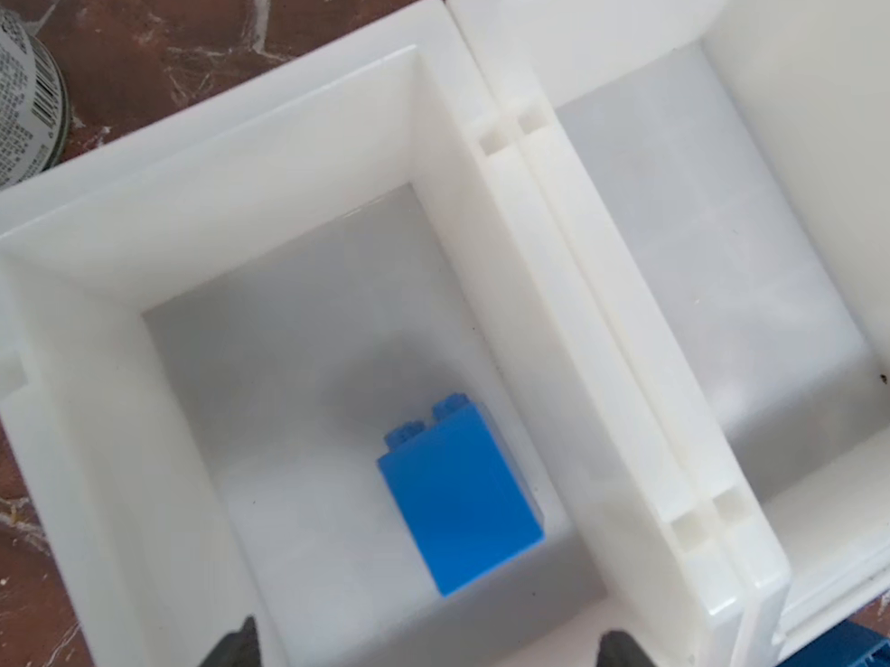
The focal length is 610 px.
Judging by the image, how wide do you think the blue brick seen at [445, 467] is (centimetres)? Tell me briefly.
The width of the blue brick seen at [445, 467] is 3.3 cm.
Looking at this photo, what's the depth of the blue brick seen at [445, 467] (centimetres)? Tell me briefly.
The camera sees the blue brick seen at [445, 467] at a depth of 16.9 cm.
